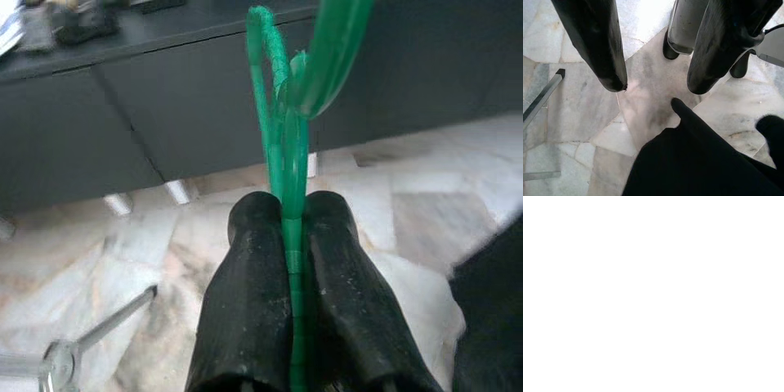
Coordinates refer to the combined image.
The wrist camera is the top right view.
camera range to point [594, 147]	67.1 centimeters
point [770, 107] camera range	65.7 centimeters
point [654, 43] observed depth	60.8 centimeters
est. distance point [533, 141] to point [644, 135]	45.6 centimeters
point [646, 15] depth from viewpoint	59.1 centimeters
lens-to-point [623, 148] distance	67.3 centimeters
